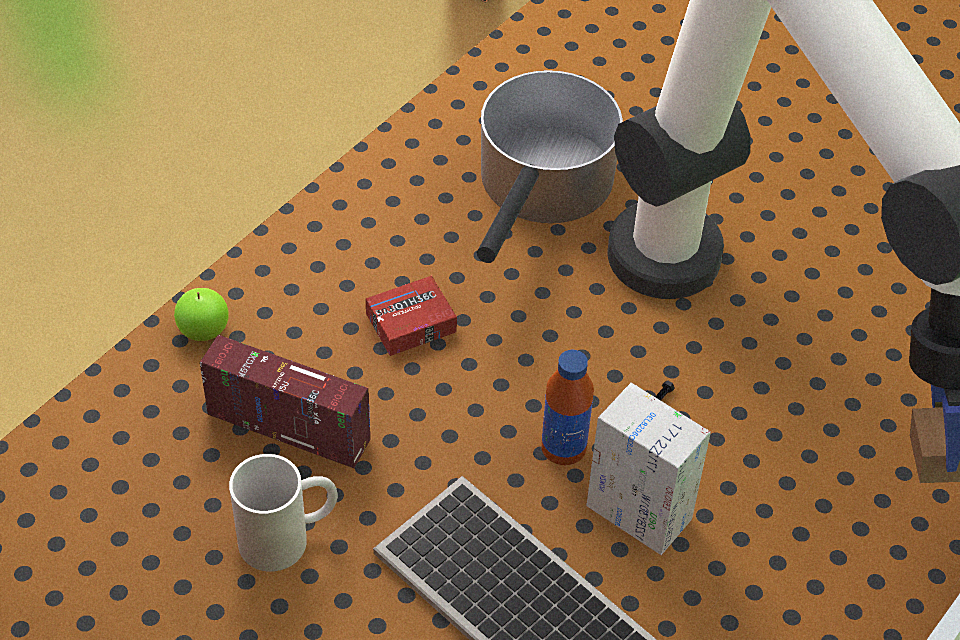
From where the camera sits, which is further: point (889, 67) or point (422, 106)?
point (422, 106)

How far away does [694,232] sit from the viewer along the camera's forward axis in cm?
203.0

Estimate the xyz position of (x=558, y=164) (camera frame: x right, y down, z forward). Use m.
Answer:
(0.098, -0.193, 2.199)

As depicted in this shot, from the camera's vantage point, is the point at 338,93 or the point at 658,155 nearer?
the point at 658,155

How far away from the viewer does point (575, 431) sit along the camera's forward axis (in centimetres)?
187.0

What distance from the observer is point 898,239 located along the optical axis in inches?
64.05

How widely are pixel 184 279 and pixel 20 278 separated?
28.2 centimetres

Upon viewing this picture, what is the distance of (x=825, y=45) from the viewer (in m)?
1.615

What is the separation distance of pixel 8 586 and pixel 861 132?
96.0 cm

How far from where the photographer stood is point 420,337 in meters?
2.004

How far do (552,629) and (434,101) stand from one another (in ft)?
2.575

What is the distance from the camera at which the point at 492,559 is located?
71.60 inches

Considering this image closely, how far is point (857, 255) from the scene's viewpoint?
2.121 meters

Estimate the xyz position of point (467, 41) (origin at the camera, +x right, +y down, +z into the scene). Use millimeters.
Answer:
(-25, -546, 3468)

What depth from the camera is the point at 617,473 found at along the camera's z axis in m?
1.801

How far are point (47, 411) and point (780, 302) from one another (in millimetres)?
846

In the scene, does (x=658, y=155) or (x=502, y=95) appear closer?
(x=658, y=155)

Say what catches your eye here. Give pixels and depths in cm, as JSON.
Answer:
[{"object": "box", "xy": [646, 467], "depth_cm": 175.9}]
